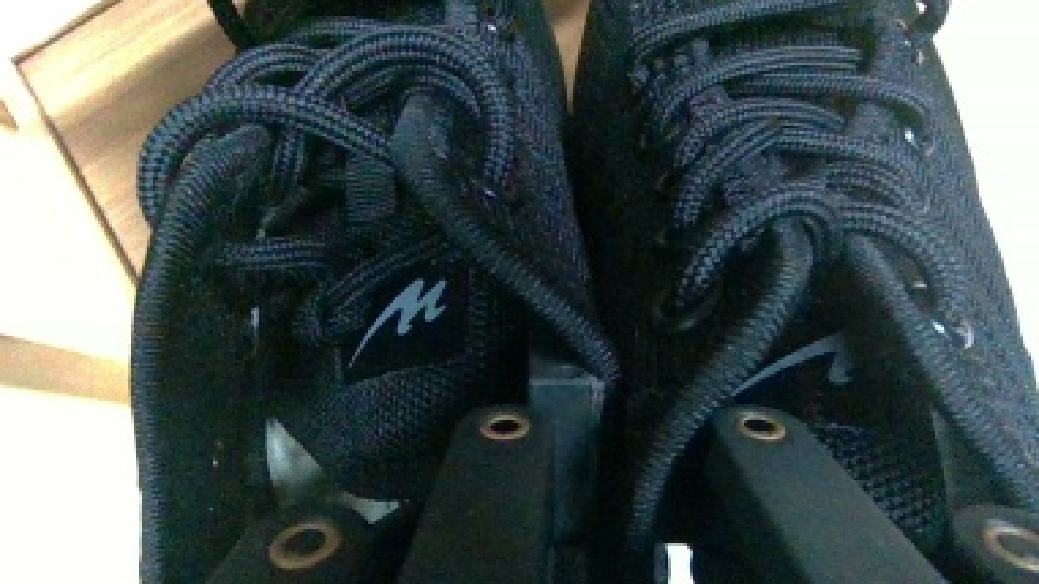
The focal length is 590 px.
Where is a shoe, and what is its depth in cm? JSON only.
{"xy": [364, 266], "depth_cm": 9.3}
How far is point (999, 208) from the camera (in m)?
0.20
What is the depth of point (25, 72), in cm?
23.6
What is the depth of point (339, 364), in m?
0.09
